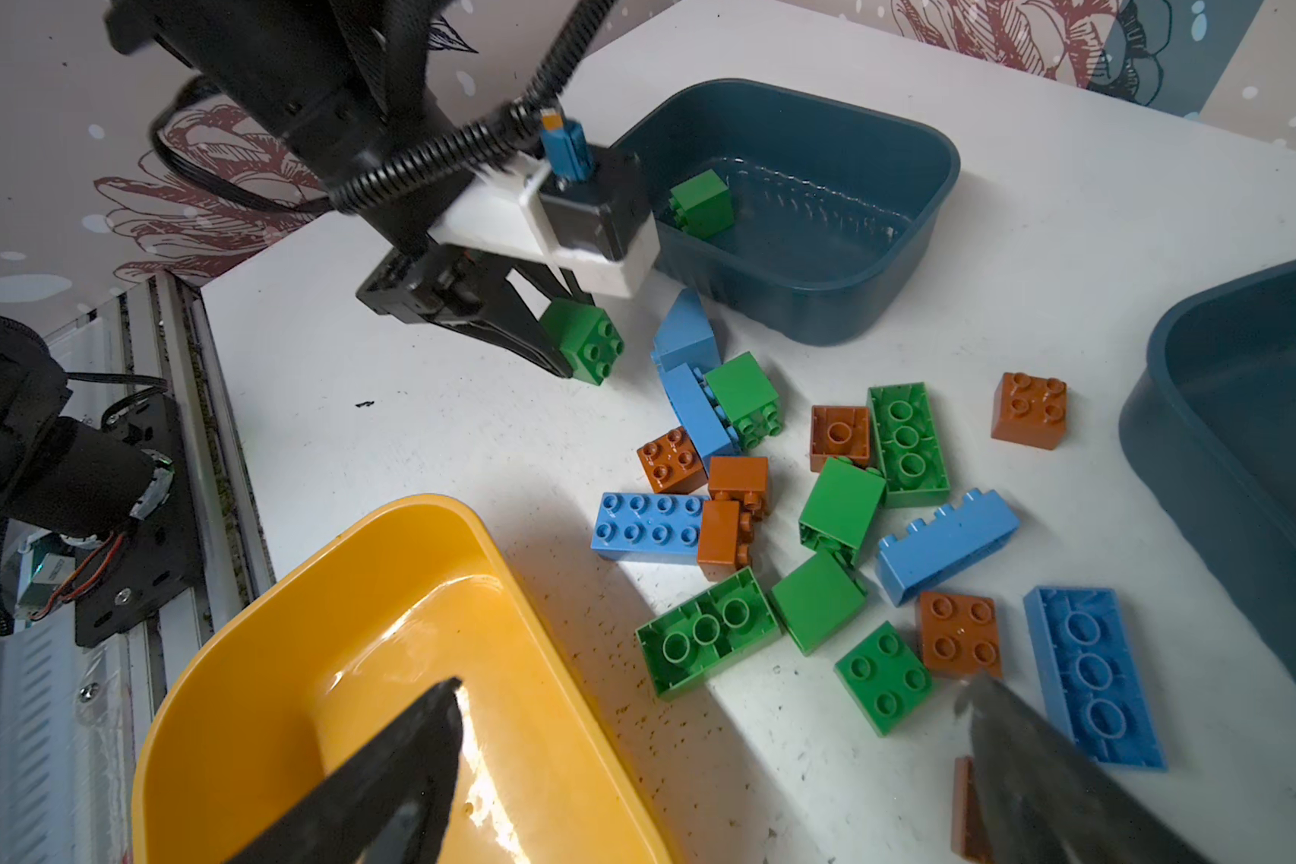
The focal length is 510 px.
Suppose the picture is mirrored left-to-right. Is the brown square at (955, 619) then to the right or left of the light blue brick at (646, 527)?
Left
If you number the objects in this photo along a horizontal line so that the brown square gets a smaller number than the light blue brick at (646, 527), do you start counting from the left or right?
Right
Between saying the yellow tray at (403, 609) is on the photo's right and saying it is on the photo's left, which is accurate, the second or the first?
The second
